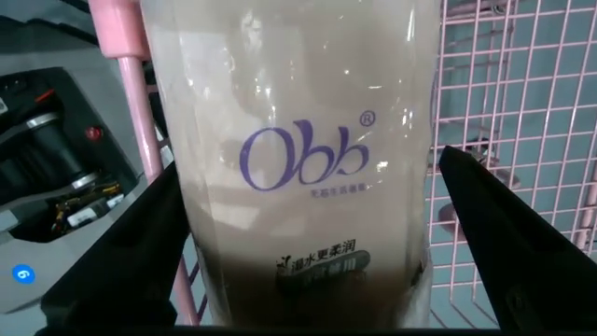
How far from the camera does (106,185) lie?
0.725 m

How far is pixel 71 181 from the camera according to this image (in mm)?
669

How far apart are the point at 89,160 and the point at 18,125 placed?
0.422 feet

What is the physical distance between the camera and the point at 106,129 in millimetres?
594

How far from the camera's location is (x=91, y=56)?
0.541m

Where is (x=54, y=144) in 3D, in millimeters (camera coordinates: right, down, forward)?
(-493, -50, 623)

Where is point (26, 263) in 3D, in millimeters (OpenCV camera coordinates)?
(-597, 209, 679)

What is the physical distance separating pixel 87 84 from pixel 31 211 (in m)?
0.377

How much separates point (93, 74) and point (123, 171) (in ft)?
0.629

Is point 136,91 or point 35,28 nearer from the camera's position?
point 136,91

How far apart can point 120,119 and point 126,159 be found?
0.080 meters

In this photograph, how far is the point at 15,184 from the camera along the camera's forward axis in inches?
25.36

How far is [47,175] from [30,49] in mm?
271

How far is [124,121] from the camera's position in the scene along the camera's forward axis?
0.590 meters

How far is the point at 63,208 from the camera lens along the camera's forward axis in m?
0.737

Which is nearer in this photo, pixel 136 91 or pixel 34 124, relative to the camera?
pixel 136 91

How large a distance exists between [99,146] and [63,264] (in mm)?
295

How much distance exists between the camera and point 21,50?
0.522 meters

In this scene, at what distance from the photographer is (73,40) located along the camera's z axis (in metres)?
0.528

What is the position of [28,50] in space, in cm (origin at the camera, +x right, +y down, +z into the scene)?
(-45.6, -20.0, 52.1)
